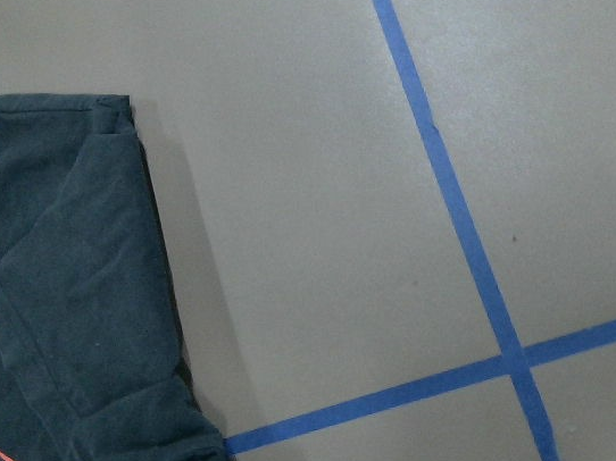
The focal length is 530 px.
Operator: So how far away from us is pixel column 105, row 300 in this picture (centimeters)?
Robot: 30.8 centimeters.
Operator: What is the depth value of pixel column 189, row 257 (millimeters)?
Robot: 315 millimeters.
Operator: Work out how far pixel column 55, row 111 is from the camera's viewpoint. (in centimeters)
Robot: 36.2 centimeters.
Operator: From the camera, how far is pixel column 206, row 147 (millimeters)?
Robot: 327 millimeters.
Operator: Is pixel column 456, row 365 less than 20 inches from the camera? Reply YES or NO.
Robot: YES.
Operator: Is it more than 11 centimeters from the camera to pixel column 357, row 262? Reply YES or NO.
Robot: YES.
